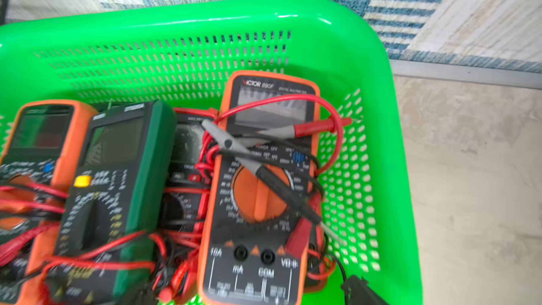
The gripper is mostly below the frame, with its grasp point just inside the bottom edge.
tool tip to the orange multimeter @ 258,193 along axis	6.4 cm
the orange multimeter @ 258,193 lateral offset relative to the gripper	right by 0.5 cm
